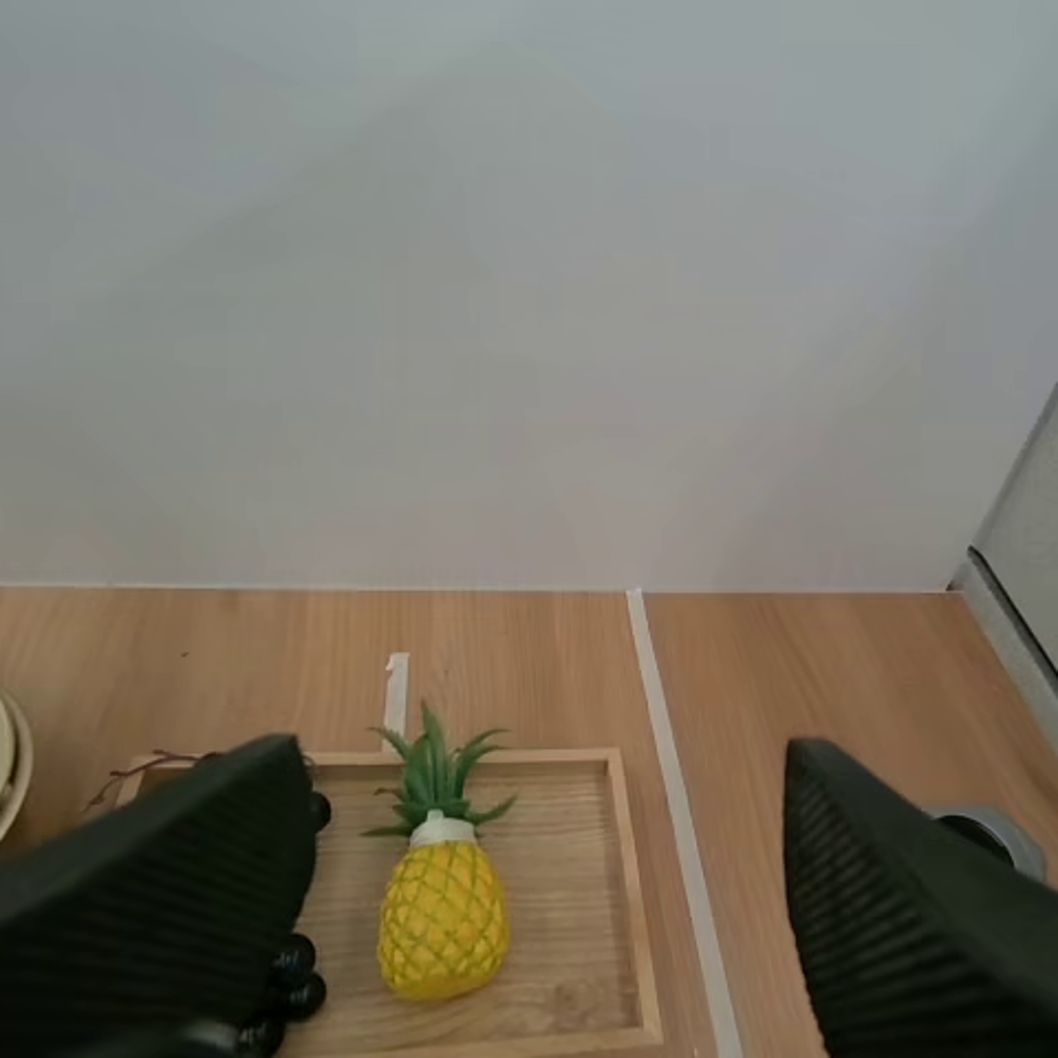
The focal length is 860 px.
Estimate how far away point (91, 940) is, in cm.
7.1
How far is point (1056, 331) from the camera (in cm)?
53.5
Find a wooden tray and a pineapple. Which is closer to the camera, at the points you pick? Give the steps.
Wooden tray: pixel (574, 990), depth: about 40.6 cm
Pineapple: pixel (446, 931), depth: about 36.4 cm
Compare the depths: 36.4 < 40.6
Closer: pineapple
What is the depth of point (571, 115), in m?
0.402
